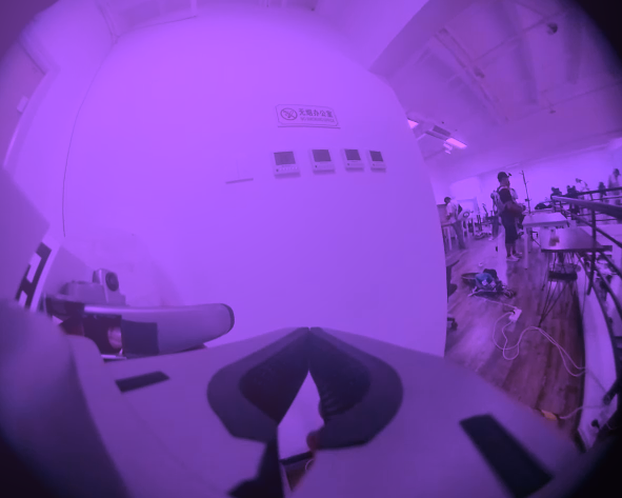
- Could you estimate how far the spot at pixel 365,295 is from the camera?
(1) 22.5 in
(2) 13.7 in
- 1
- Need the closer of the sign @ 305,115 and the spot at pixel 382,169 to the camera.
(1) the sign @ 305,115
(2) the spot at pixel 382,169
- 1
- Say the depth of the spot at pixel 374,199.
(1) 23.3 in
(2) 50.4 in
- 1
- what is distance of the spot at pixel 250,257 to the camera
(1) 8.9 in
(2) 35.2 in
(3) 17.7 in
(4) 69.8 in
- 3
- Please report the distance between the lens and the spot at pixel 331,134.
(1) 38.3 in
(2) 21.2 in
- 2
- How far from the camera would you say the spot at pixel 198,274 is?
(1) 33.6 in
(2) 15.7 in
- 2
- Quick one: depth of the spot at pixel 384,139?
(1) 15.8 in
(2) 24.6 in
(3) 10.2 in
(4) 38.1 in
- 2
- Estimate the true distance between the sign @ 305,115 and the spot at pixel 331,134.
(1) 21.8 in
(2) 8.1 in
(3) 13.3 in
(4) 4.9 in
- 4
